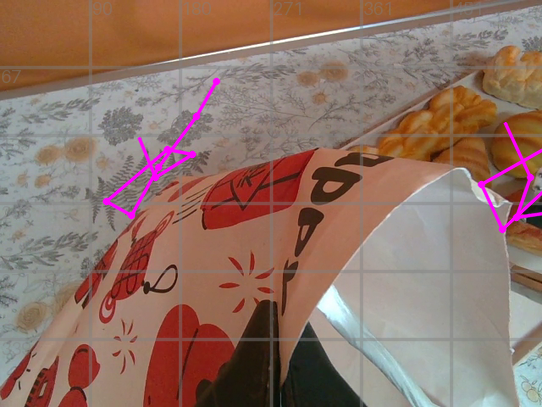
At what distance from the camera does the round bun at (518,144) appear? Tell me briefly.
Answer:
It's 36.1 centimeters away.
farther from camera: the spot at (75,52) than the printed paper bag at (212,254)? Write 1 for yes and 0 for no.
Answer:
1
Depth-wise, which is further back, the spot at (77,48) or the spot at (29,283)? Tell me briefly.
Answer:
It's the spot at (77,48).
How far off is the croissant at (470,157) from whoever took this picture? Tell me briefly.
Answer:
35.2 centimeters, roughly.
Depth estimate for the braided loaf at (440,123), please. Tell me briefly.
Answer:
Its depth is about 38.9 centimeters.
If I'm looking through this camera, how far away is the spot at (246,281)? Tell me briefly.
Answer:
It's 12.6 centimeters away.
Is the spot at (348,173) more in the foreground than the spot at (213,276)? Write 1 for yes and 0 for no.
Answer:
1
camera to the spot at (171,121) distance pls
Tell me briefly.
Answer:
Its depth is about 43.6 centimeters.
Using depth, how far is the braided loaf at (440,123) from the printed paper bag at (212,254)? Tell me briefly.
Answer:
Close to 35.3 centimeters.
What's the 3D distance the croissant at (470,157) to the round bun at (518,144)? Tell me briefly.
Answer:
Roughly 6.2 centimeters in a straight line.
